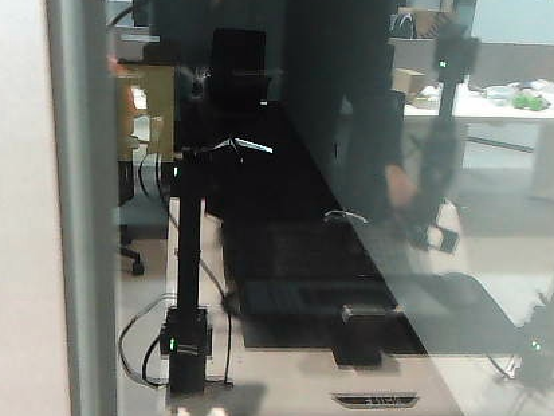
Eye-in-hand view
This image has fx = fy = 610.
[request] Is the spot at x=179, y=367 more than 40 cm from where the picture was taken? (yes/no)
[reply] Yes.
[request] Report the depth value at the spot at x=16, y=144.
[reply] 19.4 cm.
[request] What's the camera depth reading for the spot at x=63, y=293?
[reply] 21.6 cm.
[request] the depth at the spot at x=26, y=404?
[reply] 22.6 cm.
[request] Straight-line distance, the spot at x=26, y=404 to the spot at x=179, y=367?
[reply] 79.7 cm.
